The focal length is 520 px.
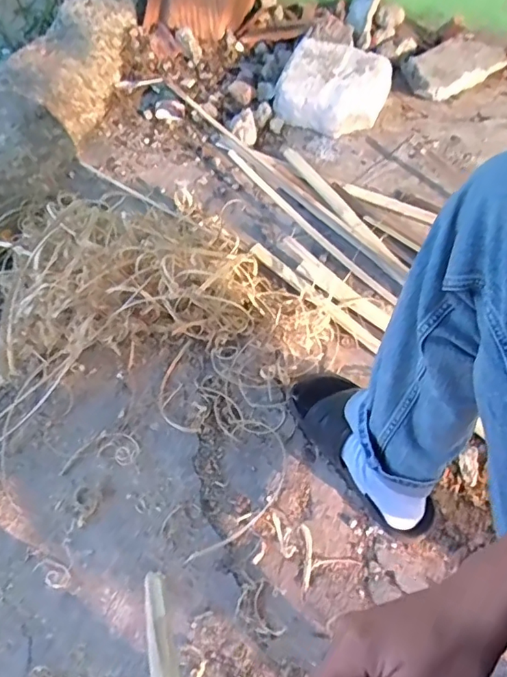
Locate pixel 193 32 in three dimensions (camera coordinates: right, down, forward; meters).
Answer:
(-0.153, -0.790, 1.322)

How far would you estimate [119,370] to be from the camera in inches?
35.68

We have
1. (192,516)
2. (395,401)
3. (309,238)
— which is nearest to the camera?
(395,401)

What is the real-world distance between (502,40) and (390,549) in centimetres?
122.6

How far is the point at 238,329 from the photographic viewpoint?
898 millimetres

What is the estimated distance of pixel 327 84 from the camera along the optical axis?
1152 mm

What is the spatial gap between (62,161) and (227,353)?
612 millimetres

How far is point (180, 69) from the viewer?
131.8 centimetres

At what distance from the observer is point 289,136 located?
1.222 metres

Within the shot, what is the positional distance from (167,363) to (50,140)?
2.060 ft

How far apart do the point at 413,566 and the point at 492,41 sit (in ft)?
4.134

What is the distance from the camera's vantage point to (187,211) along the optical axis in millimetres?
1071

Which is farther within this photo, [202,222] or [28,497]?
[202,222]

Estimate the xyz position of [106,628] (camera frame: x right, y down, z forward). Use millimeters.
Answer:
(-198, 393, 724)

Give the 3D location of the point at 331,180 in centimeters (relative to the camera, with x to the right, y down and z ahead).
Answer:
(16.8, -33.9, 109.8)

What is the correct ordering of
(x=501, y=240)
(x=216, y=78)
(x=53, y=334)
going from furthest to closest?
(x=216, y=78) > (x=53, y=334) > (x=501, y=240)

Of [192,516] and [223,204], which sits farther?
[223,204]

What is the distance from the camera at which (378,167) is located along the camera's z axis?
45.11 inches

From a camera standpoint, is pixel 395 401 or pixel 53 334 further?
pixel 53 334

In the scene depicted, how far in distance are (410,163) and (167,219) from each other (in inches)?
21.40

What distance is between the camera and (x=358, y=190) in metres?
1.069

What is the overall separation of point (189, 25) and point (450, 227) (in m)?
1.168

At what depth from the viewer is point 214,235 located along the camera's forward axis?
1016 millimetres
